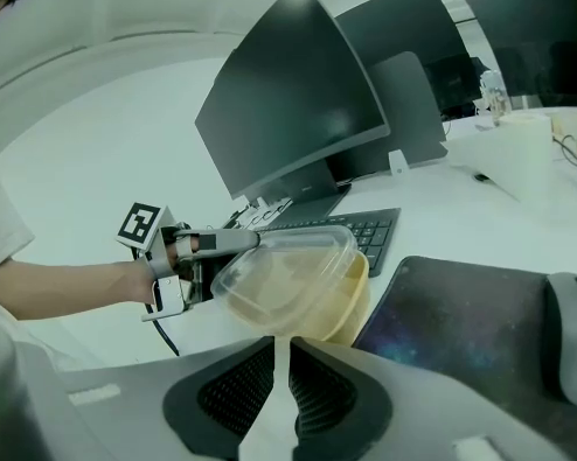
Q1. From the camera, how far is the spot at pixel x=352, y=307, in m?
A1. 0.123

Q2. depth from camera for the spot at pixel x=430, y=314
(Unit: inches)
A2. 4.5

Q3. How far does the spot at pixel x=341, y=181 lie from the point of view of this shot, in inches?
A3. 20.8

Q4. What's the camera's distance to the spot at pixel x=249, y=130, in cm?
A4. 40.7

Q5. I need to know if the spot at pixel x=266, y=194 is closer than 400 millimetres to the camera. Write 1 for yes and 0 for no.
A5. 0

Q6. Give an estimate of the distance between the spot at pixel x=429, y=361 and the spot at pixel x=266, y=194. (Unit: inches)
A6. 29.6

